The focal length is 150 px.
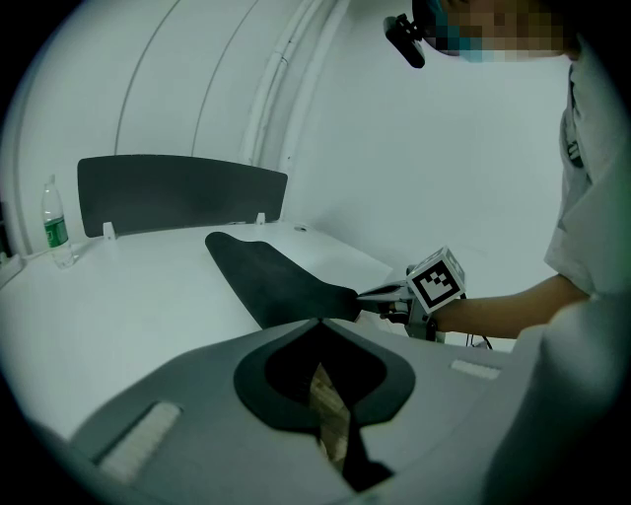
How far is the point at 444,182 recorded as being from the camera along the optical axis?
0.462 metres

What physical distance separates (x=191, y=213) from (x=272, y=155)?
1.583 ft

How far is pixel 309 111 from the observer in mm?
636

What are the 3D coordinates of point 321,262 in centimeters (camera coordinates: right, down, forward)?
(1.7, 4.3, 49.6)

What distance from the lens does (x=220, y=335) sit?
0.187 meters

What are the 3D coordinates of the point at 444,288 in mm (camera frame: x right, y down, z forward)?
(171, 52, 161)

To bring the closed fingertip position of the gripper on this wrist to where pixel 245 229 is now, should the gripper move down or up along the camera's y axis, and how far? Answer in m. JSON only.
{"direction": "up", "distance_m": 0.141}

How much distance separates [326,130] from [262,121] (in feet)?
1.231

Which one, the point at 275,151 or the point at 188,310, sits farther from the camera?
the point at 275,151

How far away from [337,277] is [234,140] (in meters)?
0.705

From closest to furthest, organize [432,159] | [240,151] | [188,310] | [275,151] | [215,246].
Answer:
[188,310] < [215,246] < [432,159] < [240,151] < [275,151]

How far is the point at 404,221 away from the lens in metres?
0.587

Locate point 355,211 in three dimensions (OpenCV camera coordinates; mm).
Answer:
(191, -192, 712)

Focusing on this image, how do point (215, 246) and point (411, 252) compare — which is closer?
point (215, 246)

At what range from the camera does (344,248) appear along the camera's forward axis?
2.274 feet

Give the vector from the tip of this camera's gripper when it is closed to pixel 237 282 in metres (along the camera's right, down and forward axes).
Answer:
(-0.161, 0.009, 0.153)

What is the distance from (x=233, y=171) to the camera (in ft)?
1.553

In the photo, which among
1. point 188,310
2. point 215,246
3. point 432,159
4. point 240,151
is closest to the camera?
point 188,310

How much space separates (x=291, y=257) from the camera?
47.2cm

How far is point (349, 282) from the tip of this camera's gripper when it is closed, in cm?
33.4

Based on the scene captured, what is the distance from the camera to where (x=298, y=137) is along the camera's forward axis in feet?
2.097

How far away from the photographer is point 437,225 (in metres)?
0.511

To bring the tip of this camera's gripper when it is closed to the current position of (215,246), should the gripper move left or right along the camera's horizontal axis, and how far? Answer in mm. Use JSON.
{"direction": "left", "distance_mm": 261}

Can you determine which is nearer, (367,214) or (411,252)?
(411,252)

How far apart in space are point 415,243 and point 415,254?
0.052 meters

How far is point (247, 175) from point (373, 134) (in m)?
0.598

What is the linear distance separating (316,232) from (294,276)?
0.464 m
